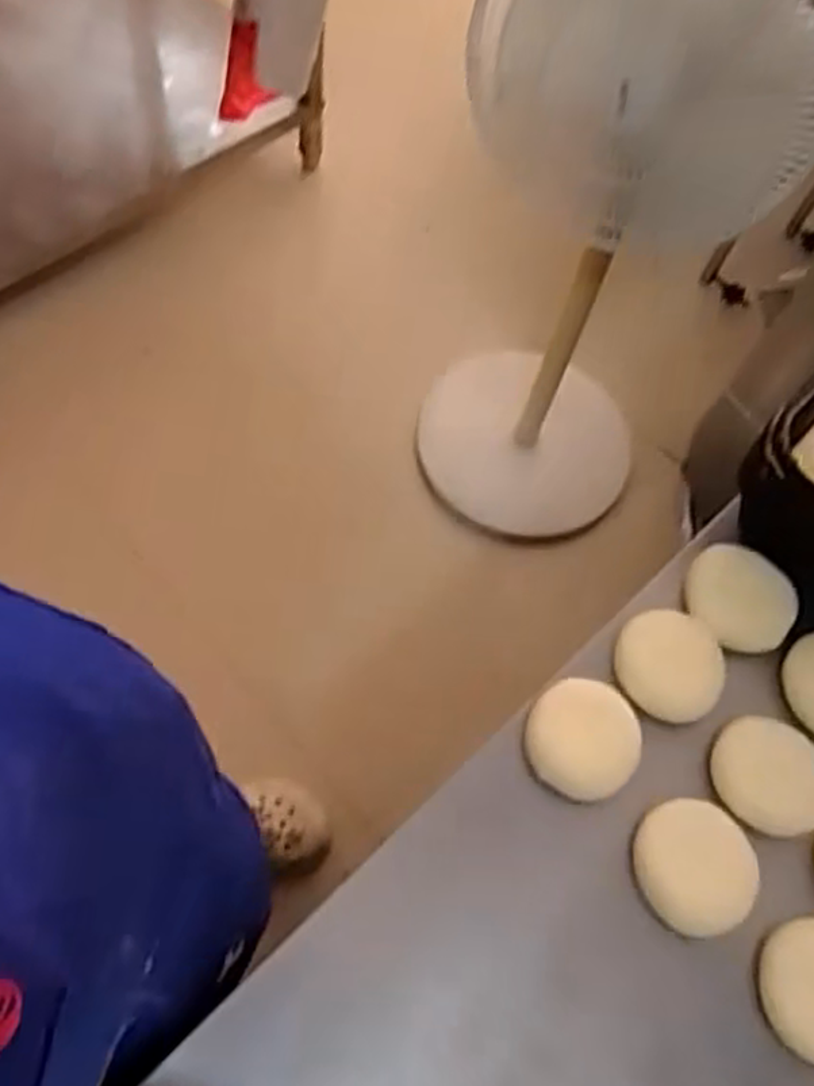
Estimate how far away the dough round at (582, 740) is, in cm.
51.4
